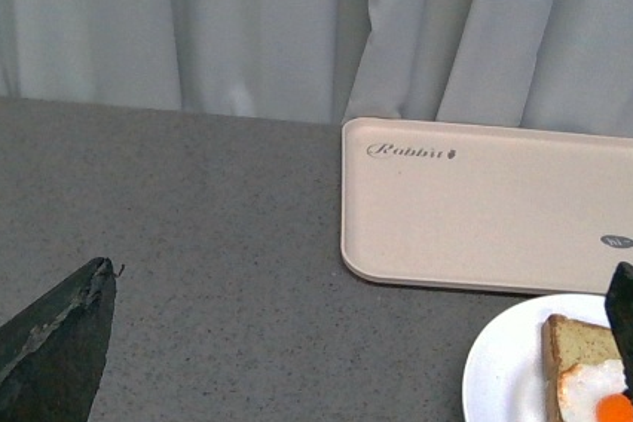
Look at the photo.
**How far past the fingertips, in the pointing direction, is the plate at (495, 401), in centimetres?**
Something like 17.3 centimeters.

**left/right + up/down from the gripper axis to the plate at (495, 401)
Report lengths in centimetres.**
Correction is 11.5 centimeters to the right and 24.4 centimeters down.

